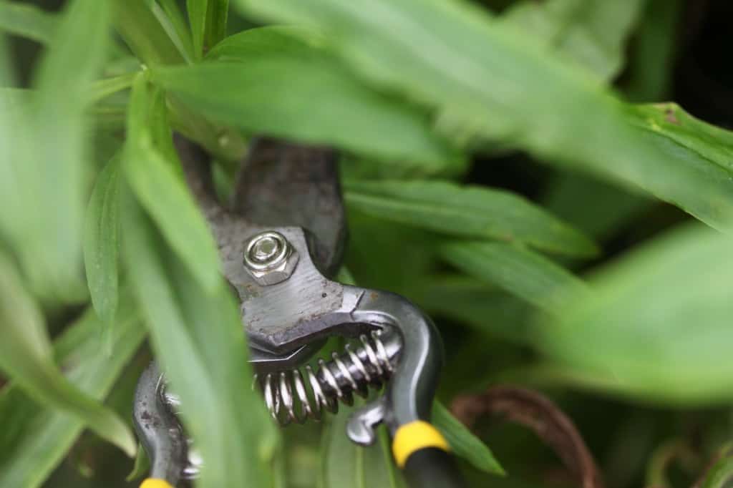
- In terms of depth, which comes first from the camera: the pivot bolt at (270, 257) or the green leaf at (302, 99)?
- the green leaf
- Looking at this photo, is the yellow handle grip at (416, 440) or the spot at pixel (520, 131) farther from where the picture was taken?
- the yellow handle grip at (416, 440)
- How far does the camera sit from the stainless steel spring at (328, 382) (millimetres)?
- ~295 mm
